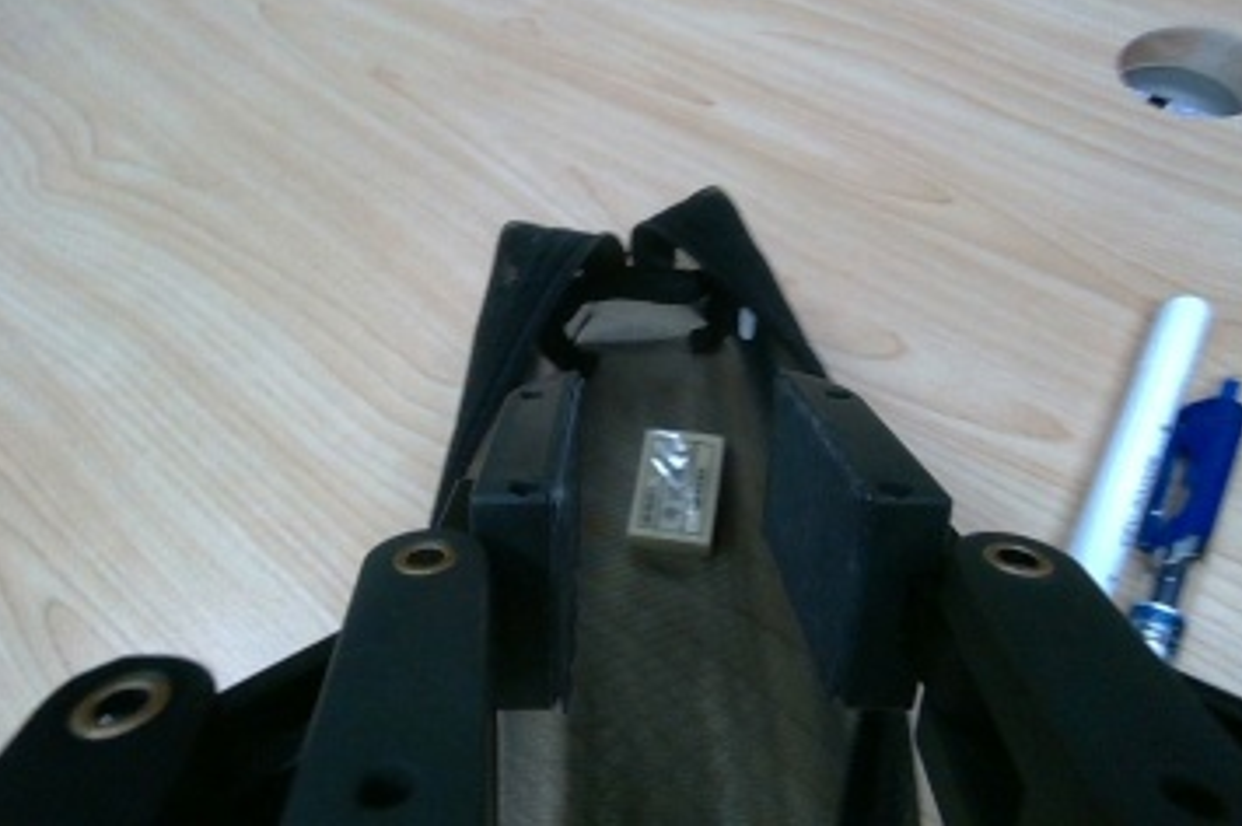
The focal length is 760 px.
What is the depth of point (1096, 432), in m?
0.21
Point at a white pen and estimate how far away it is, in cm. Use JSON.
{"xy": [1103, 537], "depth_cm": 18.9}
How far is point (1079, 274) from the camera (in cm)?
24.0
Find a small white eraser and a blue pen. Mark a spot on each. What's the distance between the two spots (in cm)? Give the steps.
Small white eraser: at (676, 491), depth ≈ 20.9 cm
Blue pen: at (1198, 467), depth ≈ 19.7 cm
Gap across the image ≈ 13.5 cm
Depth gap = 20.9 - 19.7 = 1.2 cm
Total distance = sqrt(gap across the image^2 + depth gap^2) = sqrt(13.5^2 + 1.2^2) = 13.6 cm
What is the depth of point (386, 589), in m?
0.07
